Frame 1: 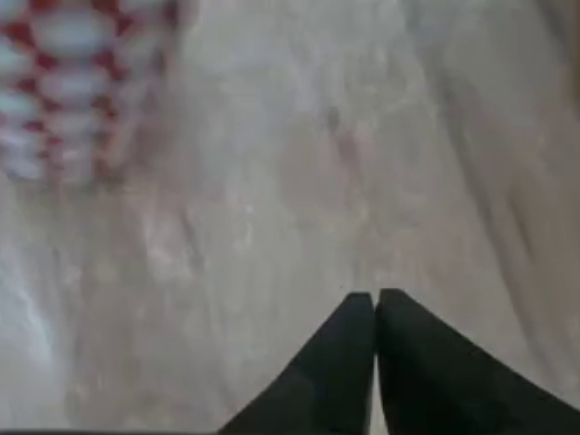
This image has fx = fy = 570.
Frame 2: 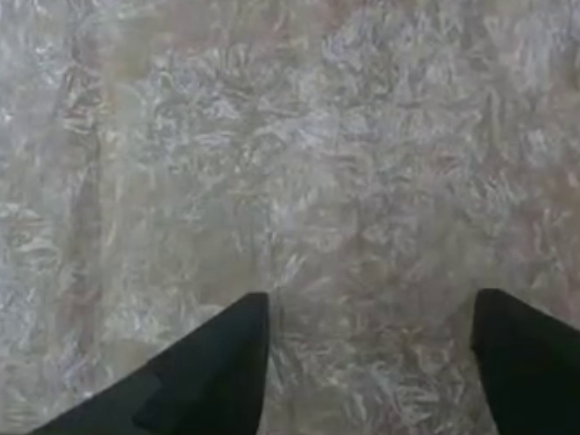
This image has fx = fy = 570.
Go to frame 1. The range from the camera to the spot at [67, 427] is 18.6 centimetres.
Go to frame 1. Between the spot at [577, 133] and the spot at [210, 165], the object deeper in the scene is the spot at [577, 133].
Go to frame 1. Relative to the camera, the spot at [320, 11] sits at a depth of 25.1 centimetres.
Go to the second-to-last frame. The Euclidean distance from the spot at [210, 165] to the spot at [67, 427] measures 10.3 centimetres.
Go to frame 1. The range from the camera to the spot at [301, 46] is 24.4 centimetres.
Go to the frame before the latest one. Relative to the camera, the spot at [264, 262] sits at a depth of 21.5 centimetres.
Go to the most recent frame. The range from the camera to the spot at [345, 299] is 11.4 centimetres.
